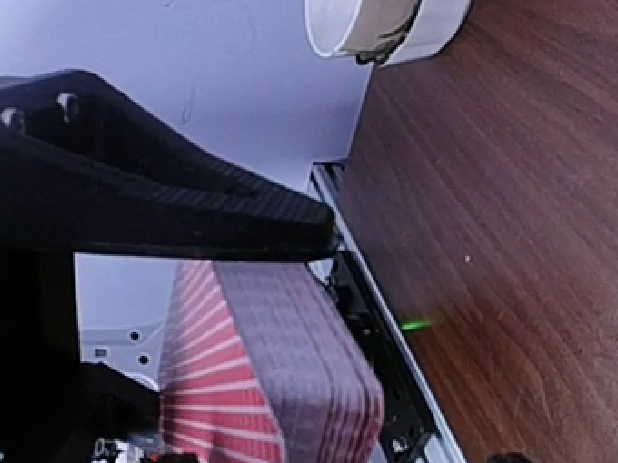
the spot at pixel (438, 402) distance to camera:
40.8 centimetres
the spot at pixel (564, 131) distance to camera:
29.0 centimetres
the spot at pixel (506, 133) distance to camera:
33.7 centimetres
the spot at pixel (591, 33) distance to camera:
26.5 centimetres
the spot at pixel (393, 4) distance to camera:
34.6 centimetres
the spot at pixel (55, 122) distance to camera:
12.2 centimetres
the spot at pixel (146, 104) depth estimate:
54.7 centimetres
